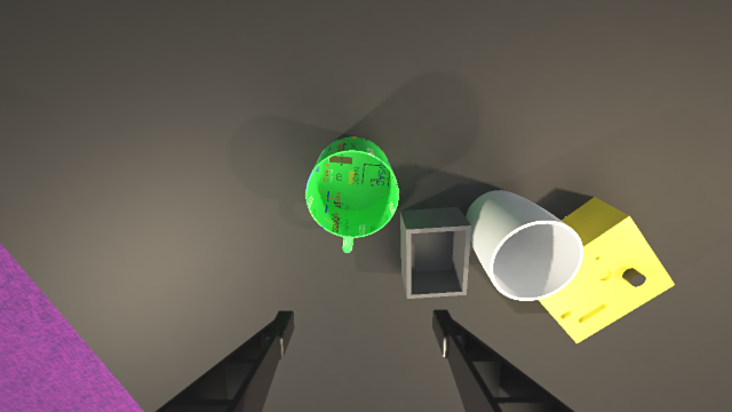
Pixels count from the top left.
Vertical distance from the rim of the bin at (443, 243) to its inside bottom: 2 in
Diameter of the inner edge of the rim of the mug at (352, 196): 3 in
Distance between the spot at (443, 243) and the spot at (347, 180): 6 in
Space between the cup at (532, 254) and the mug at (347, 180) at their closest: 4 in
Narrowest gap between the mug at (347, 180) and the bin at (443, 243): 1 in
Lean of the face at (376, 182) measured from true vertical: 90 deg
